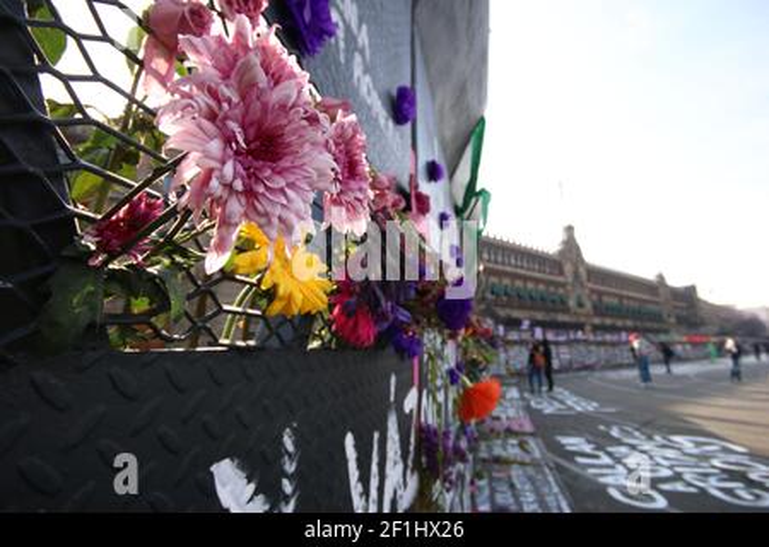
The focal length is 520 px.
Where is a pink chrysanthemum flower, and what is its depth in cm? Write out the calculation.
Position in the image: (248, 139)
Edge pixels: (238, 16), (269, 238)
Apparent size = √((269 - 238)² + (238 - 16)²) = 224 px
Physical size ≈ 9.5 cm
Distance = focal length · physical size / apparent size = 520 · 9.5 / 224 = 22.1 cm
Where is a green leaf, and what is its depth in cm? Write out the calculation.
Position in the image: (70, 303)
Edge pixels: (53, 349), (86, 265)
Apparent size = √((86 - 53)² + (349 - 265)²) = 90 px
Physical size ≈ 3.9 cm
Distance = focal length · physical size / apparent size = 520 · 3.9 / 90 = 22.5 cm
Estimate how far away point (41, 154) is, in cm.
23.6
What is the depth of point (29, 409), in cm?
22.2
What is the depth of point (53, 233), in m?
0.240
